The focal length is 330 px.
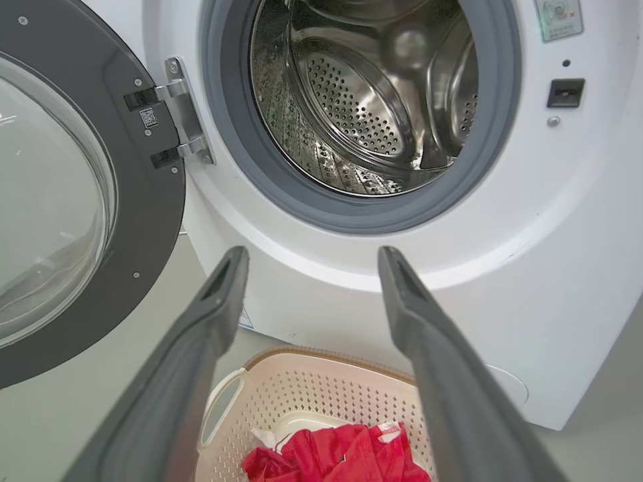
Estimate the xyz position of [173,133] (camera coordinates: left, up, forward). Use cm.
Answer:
(19.3, 13.9, 42.0)

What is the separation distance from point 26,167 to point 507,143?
0.474 metres

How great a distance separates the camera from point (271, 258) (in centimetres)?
51.7

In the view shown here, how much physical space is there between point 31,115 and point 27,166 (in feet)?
0.172

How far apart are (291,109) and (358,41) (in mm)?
196

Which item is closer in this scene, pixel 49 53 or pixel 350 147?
pixel 49 53

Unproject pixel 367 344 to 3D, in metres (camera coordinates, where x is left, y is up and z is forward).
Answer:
(-0.073, -0.168, 0.544)

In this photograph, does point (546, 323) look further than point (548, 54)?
Yes

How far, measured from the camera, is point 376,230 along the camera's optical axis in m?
0.422

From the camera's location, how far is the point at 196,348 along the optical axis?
0.245 feet

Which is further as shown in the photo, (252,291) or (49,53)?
(252,291)

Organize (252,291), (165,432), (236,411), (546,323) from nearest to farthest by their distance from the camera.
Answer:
(165,432)
(546,323)
(236,411)
(252,291)

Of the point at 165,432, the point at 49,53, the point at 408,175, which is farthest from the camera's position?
the point at 408,175

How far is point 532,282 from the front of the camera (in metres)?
0.353

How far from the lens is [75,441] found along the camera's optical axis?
1.892ft

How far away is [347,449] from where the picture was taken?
18.23 inches

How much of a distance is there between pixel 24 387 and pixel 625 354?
121.8 cm

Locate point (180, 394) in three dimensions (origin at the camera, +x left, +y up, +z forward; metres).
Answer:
(0.028, -0.031, 0.065)

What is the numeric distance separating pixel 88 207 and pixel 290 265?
27.4 centimetres

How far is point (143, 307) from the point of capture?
86.9 centimetres

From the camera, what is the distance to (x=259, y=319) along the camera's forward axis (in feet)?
2.133

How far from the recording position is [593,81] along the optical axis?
251 mm

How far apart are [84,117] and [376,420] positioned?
1.848 ft
